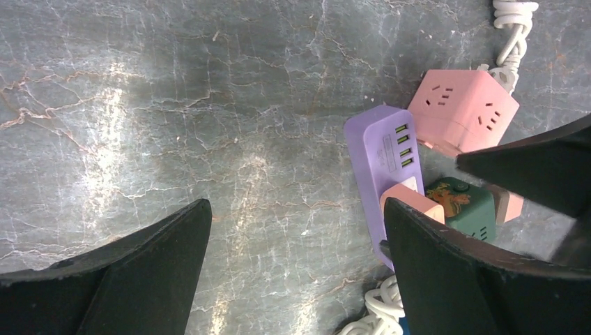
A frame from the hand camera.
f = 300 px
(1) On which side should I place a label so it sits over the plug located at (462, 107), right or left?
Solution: right
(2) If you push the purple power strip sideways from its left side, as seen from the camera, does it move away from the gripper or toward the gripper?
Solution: away from the gripper
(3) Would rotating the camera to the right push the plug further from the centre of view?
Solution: no
